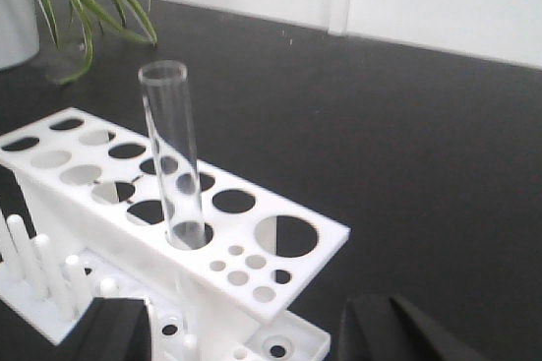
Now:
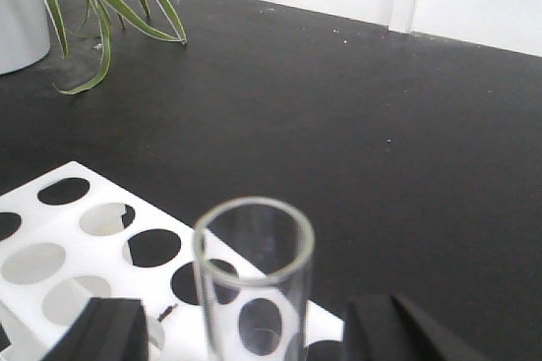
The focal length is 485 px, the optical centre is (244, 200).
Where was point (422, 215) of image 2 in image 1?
[335, 161]
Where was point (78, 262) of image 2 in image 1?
[80, 158]
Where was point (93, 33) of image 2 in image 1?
[76, 37]
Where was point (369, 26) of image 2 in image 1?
[311, 31]
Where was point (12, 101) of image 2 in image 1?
[9, 90]
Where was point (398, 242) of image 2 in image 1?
[315, 178]
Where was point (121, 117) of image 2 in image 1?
[102, 100]
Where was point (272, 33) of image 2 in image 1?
[231, 36]
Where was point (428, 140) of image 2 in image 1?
[348, 112]
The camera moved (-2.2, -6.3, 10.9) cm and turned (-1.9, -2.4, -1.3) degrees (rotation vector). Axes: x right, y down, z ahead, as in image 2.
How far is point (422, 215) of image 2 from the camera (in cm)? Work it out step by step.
In image 1: (335, 161)
Lens distortion: small
Without the rotation = (335, 161) rotated by (1.9, 2.4, 1.3) degrees = (358, 147)
Disparity in y = 147 − 215 = -68 px
Pixels from centre = 147 − 200 = -53 px
Depth = (focal length × move down − pixels from centre × move ahead) / disparity = (485 × (-6.3) − (-53) × 10.9) / (-68) = (-3055.5 − (-577.7)) / (-68) = -2477.8 / (-68) = 36.4 cm
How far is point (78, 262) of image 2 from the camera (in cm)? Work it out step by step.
In image 1: (80, 158)
Lens distortion: small
Without the rotation = (80, 158) rotated by (1.9, 2.4, 1.3) degrees = (103, 139)
Disparity in y = 139 − 262 = -123 px
Pixels from centre = 139 − 200 = -61 px
Depth = (focal length × move down − pixels from centre × move ahead) / disparity = (485 × (-6.3) − (-61) × 10.9) / (-123) = (-3055.5 − (-664.9)) / (-123) = -2390.6 / (-123) = 19.4 cm
